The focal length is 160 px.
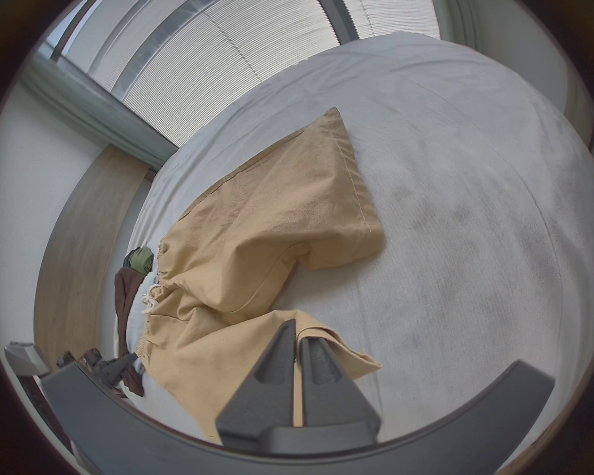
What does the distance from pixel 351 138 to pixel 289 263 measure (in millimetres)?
185

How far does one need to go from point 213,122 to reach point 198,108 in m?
0.31

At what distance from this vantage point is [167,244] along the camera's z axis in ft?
0.91

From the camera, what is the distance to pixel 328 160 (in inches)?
5.58

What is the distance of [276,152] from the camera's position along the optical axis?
242mm

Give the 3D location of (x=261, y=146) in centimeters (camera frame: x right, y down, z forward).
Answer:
(-7.0, -18.1, 28.9)

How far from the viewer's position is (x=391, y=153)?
15.6 centimetres

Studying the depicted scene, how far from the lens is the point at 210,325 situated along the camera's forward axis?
0.16 m

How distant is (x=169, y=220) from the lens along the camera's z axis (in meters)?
0.39

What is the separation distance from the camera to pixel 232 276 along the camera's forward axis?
12.1 cm

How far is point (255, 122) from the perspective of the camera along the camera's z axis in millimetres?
364

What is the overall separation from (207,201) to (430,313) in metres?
0.37

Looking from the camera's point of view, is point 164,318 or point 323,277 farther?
point 164,318

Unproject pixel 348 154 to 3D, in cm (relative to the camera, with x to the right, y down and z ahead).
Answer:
(5.6, -9.0, 15.7)

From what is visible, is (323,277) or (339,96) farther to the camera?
(339,96)

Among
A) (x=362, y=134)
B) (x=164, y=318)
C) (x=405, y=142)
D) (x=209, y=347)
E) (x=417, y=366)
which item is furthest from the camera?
(x=164, y=318)

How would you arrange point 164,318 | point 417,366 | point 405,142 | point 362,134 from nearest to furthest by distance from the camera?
point 417,366
point 405,142
point 362,134
point 164,318

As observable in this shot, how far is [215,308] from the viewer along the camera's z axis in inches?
5.19

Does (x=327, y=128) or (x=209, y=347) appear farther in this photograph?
(x=327, y=128)

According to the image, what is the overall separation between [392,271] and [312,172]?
11.3 centimetres

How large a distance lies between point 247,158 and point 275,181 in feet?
0.57

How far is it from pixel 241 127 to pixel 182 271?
0.41m

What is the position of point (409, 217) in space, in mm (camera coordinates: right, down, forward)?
(101, -18, 125)
